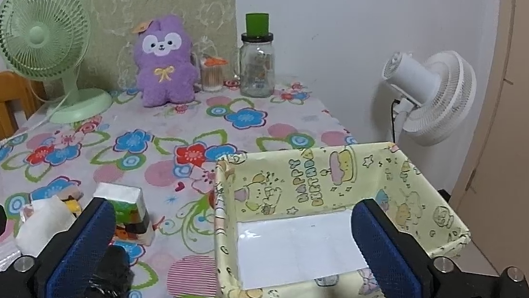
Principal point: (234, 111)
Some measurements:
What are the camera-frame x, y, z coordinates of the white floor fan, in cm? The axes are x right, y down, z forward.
(56.2, -7.9, 67.4)
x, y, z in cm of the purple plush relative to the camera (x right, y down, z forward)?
(-14.5, -9.2, 64.1)
